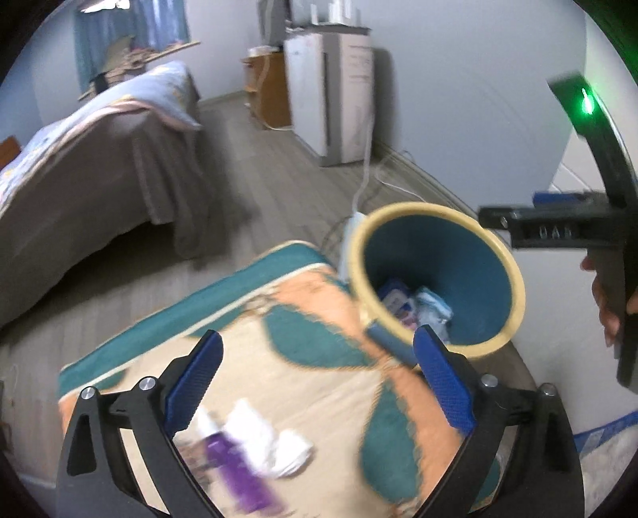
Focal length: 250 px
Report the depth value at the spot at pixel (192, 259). 67.0 cm
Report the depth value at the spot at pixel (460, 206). 69.0 cm
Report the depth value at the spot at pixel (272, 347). 26.0 cm
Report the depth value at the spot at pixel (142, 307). 56.1 cm
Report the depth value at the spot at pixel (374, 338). 24.4 cm
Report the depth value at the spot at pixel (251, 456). 17.6 cm
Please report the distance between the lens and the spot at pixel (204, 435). 18.0 cm
